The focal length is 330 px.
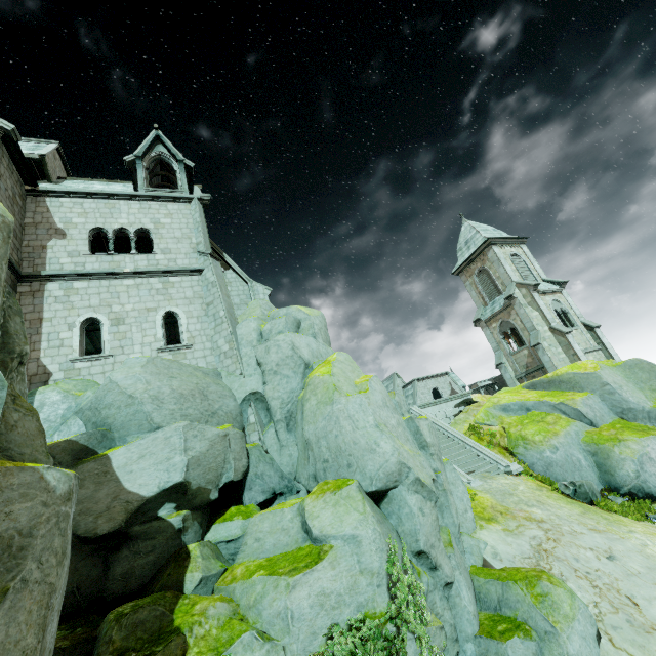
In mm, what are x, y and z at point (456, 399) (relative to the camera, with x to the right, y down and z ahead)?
(9327, 5165, 23781)

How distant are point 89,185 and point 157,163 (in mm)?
4437

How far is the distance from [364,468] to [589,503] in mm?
10995

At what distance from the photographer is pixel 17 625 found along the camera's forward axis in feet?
9.73

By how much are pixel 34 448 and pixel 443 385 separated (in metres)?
48.6

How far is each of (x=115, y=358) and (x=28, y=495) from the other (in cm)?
1189

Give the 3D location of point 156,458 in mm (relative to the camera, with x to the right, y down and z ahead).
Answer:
(-4609, 3508, 8805)

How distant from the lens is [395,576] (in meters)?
6.97

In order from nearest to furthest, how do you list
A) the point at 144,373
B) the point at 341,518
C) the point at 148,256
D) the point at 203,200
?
the point at 341,518, the point at 144,373, the point at 148,256, the point at 203,200

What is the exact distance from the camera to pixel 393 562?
6.99 meters

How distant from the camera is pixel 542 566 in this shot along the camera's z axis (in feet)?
32.8

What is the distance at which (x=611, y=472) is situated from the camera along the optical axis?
51.5 ft

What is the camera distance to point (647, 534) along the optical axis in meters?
11.4

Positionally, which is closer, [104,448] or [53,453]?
[53,453]

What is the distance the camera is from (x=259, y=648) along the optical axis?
5.99 meters

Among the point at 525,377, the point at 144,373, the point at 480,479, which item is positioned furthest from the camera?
the point at 525,377

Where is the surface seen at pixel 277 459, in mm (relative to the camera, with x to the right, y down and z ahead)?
(-1963, 5095, 12688)

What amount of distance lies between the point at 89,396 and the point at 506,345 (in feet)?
104

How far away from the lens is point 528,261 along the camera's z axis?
3275 centimetres

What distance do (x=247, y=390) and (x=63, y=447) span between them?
20.6ft

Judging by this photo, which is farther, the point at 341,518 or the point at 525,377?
the point at 525,377

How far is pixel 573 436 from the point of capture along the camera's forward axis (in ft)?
56.2

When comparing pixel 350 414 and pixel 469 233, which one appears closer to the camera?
pixel 350 414
